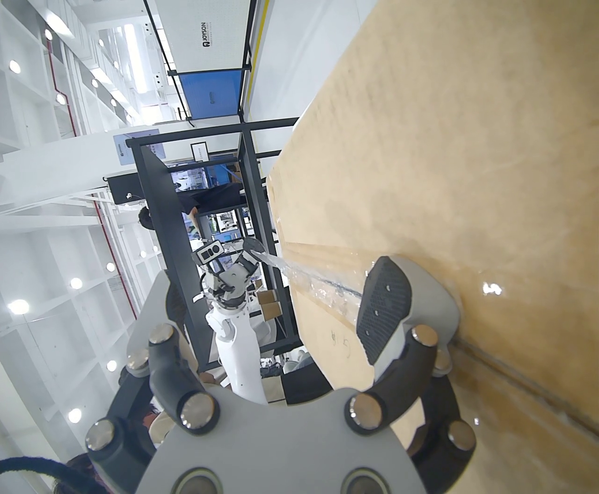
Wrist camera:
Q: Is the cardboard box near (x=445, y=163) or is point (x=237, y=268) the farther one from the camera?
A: point (x=237, y=268)
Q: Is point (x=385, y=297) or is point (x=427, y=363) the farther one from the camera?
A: point (x=385, y=297)
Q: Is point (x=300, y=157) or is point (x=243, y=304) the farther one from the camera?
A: point (x=243, y=304)
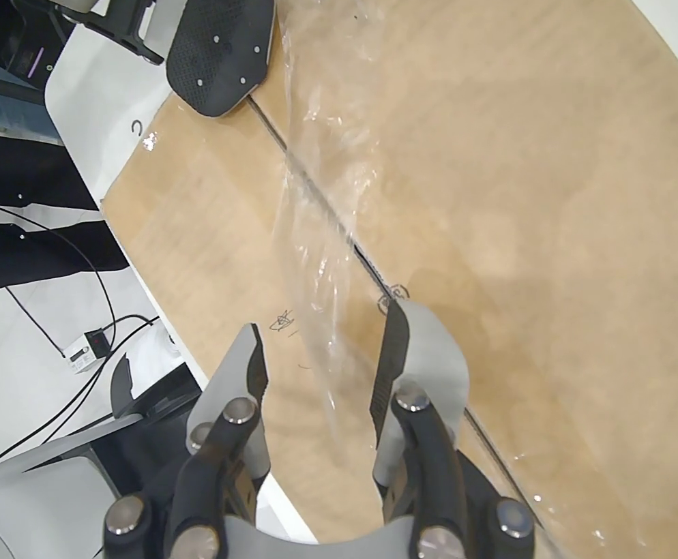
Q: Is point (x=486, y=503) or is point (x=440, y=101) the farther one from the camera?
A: point (x=440, y=101)
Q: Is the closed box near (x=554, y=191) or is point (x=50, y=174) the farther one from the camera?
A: point (x=50, y=174)
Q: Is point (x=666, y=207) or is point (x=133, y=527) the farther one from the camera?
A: point (x=666, y=207)
